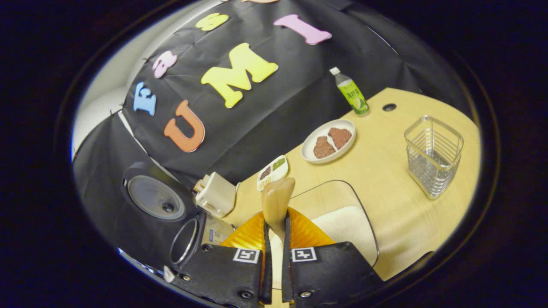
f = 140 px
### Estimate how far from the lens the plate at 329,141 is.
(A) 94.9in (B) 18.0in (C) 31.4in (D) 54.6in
B

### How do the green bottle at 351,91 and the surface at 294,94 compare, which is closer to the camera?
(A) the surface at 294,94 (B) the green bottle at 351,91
B

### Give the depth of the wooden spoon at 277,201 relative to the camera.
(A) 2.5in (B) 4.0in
B

